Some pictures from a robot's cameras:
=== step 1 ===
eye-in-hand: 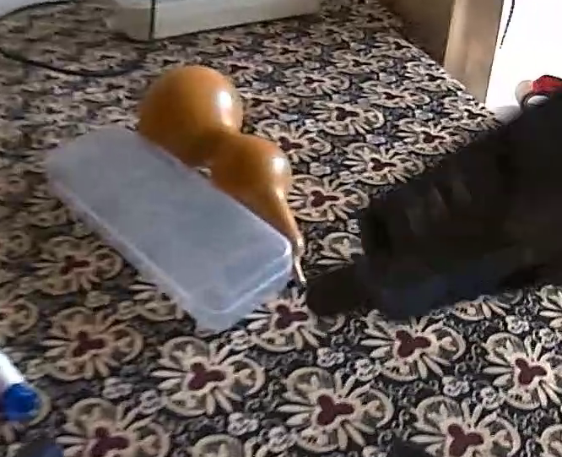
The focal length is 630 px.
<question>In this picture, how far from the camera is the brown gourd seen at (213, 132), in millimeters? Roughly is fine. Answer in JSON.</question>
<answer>{"estimate_mm": 314}</answer>
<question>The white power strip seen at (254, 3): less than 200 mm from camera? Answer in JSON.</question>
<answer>{"estimate": false}</answer>
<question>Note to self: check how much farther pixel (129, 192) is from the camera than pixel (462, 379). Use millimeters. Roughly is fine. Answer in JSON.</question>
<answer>{"estimate_mm": 49}</answer>
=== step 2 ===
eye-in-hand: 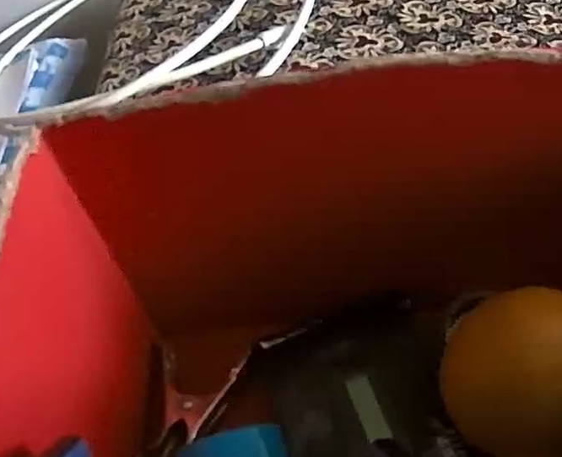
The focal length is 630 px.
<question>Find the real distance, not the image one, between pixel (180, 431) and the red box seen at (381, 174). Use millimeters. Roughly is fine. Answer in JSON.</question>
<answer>{"estimate_mm": 117}</answer>
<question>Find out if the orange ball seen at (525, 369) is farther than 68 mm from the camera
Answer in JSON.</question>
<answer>{"estimate": true}</answer>
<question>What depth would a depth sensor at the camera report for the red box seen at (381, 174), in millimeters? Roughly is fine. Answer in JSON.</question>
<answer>{"estimate_mm": 195}</answer>
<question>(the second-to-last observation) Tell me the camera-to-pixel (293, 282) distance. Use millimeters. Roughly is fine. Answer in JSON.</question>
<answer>{"estimate_mm": 287}</answer>
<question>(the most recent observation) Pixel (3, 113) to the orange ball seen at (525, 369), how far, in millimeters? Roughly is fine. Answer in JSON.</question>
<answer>{"estimate_mm": 392}</answer>
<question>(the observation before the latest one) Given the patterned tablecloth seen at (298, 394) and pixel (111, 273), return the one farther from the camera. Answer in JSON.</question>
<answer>{"estimate": "pixel (111, 273)"}</answer>
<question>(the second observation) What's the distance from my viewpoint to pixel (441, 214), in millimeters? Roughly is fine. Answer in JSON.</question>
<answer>{"estimate_mm": 208}</answer>
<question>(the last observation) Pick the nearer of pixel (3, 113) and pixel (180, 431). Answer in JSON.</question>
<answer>{"estimate": "pixel (180, 431)"}</answer>
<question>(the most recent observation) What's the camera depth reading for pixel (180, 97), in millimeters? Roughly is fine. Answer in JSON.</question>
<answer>{"estimate_mm": 172}</answer>
